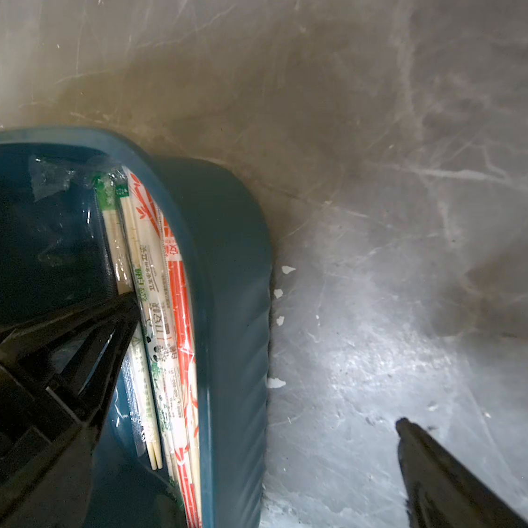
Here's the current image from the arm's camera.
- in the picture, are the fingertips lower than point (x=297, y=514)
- No.
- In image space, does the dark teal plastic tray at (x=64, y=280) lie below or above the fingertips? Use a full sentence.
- The dark teal plastic tray at (x=64, y=280) appears above the fingertips in the image.
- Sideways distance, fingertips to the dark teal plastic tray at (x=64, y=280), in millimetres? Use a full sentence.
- The lateral offset of the dark teal plastic tray at (x=64, y=280) from the gripper fingertips is 111 mm left.
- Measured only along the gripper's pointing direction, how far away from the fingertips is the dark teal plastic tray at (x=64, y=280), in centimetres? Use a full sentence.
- The gripper's remaining advance to be level with the dark teal plastic tray at (x=64, y=280) is 11.4 cm.
